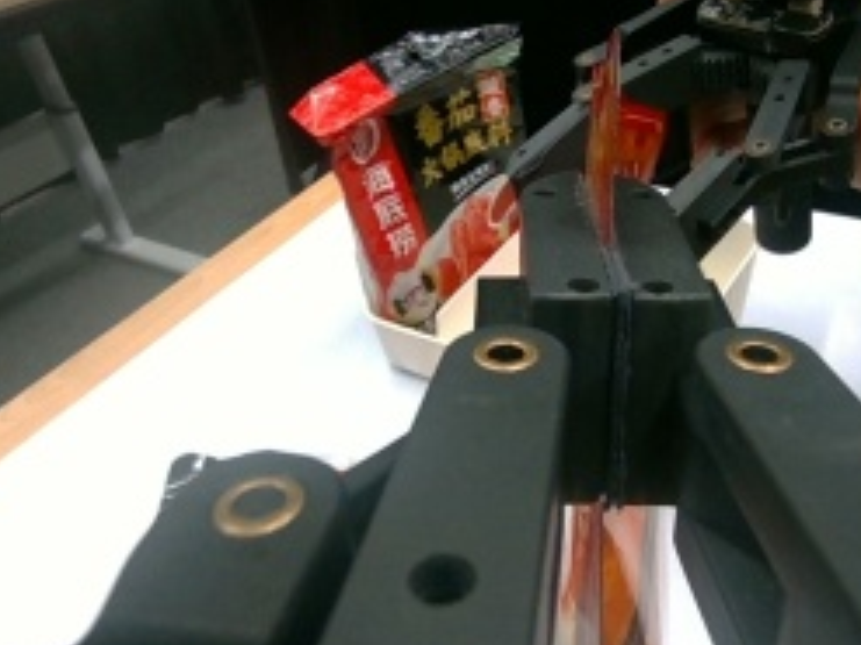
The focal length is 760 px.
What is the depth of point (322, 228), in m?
0.69
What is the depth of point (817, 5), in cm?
24.7
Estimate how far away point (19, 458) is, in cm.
47.7
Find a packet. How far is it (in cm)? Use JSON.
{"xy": [416, 123], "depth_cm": 45.4}
